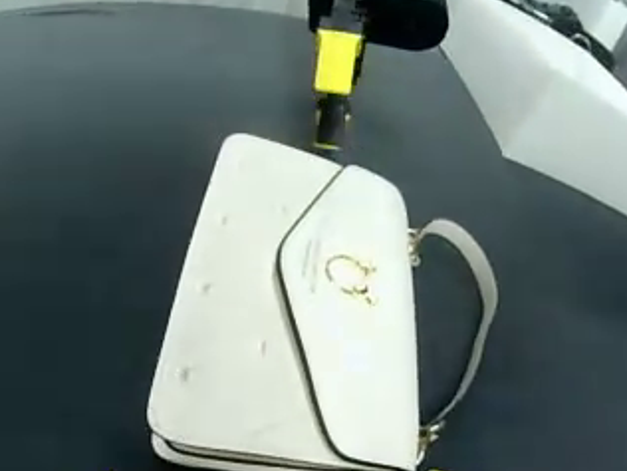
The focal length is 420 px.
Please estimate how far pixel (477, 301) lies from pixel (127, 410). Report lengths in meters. 0.270
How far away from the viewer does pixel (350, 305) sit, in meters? 0.214
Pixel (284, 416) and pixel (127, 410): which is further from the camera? pixel (127, 410)
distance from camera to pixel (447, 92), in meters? 0.579
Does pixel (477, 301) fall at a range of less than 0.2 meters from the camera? no
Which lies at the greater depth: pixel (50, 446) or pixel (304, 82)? pixel (304, 82)
